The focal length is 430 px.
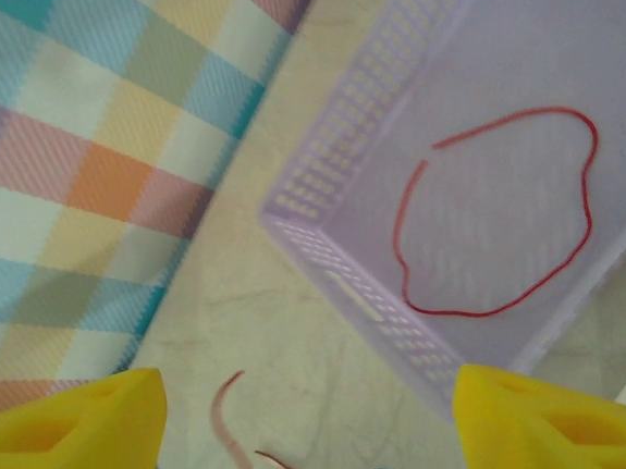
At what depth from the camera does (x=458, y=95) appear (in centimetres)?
38.7

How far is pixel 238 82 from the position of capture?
2.005ft

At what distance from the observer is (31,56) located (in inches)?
17.37

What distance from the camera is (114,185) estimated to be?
0.556 meters

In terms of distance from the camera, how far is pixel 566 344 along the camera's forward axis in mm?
292

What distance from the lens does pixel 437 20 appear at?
39.2cm

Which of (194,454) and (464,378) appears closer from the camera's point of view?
(464,378)

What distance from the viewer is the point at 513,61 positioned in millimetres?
361

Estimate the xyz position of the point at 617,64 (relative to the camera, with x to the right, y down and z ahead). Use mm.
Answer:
(220, -123, 310)

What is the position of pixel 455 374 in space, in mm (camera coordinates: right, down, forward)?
(99, 97, 299)

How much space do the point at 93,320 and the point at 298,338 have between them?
1.165 ft

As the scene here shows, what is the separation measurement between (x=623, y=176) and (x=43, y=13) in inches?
21.60

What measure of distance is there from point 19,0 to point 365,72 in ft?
1.176

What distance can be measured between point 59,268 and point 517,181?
546 mm

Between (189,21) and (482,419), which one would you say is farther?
(189,21)

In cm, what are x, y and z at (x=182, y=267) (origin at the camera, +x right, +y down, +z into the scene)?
(-18.6, 4.6, 60.5)

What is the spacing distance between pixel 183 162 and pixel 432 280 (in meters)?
0.402

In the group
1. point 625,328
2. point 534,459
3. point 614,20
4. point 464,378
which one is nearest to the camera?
point 534,459

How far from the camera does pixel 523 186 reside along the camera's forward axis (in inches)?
13.08

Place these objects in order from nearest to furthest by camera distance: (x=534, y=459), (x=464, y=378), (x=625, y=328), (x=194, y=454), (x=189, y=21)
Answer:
(x=534, y=459) → (x=464, y=378) → (x=625, y=328) → (x=194, y=454) → (x=189, y=21)

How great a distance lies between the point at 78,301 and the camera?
590mm

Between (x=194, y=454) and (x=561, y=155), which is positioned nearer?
(x=561, y=155)

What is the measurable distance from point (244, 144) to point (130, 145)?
0.149 m
